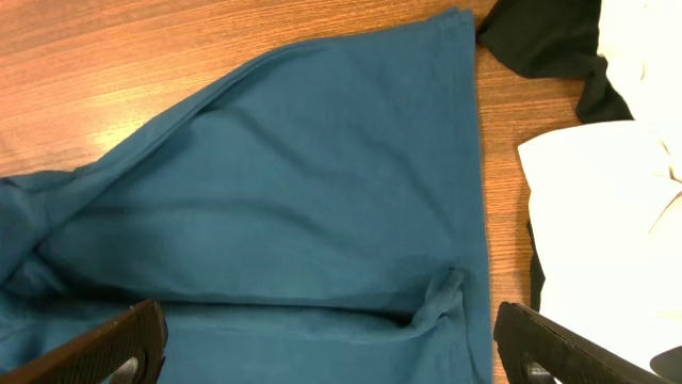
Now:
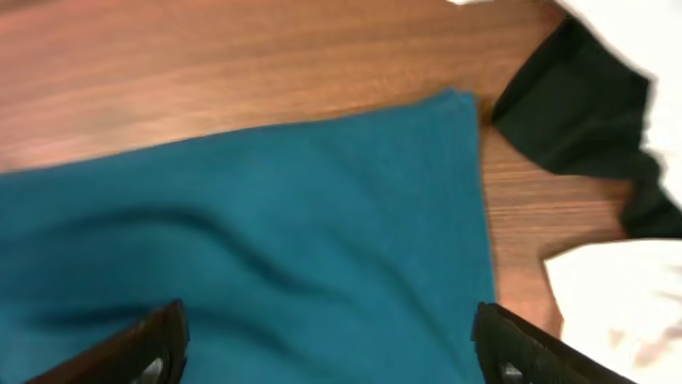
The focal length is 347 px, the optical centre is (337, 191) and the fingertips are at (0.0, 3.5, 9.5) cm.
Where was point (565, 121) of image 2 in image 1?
[536, 33]
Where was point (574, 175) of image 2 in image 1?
[542, 78]
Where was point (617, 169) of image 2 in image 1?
[575, 71]
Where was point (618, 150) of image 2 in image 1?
[576, 56]
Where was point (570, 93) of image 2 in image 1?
[541, 10]
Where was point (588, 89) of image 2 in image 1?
[556, 5]
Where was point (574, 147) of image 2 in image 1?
[543, 55]
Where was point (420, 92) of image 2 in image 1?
[423, 14]
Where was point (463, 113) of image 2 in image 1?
[463, 28]
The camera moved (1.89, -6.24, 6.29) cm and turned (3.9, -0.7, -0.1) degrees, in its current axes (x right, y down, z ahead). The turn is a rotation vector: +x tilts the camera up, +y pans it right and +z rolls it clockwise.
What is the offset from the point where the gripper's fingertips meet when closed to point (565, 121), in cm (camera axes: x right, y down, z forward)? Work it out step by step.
Same point in image 1: (536, 33)
Lens distortion: small
Without the rotation = (536, 33) rotated by (-3.9, 0.7, 0.1) degrees = (536, 60)
Shift in y = 60 - 121 = -61 px
Pixels from centre = 60 - 191 = -131 px
Depth = (focal length * move down - pixels from centre * move ahead) / shift = (347 * (-6.24) - (-131) * 6.29) / (-61) = (-2165.28 - (-823.99)) / (-61) = -1341.29 / (-61) = 22.0 cm
Right of the camera ~ 14.6 cm
Down from the camera ~ -4.5 cm
Offset = (right, down, depth) - fingertips = (14.6, -4.5, 22.0) - (0.0, 3.5, 9.5) = (14.6, -8.0, 12.5) cm
Is that point where the fingertips would close? no
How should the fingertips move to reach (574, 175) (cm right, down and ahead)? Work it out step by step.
Same point in image 1: (542, 78)
Lens distortion: small
Without the rotation = (542, 78) rotated by (-3.9, 0.7, 0.1) degrees = (544, 103)
Shift in y = 103 - 175 = -72 px
Pixels from centre = 103 - 191 = -88 px
Depth = (focal length * move down - pixels from centre * move ahead) / shift = (347 * (-6.24) - (-88) * 6.29) / (-72) = (-2165.28 - (-553.52)) / (-72) = -1611.76 / (-72) = 22.4 cm
Right of the camera ~ 15.5 cm
Down from the camera ~ -1.0 cm
Offset = (right, down, depth) - fingertips = (15.5, -1.0, 22.4) - (0.0, 3.5, 9.5) = (15.5, -4.5, 12.9) cm
Is that point where the fingertips would close? no
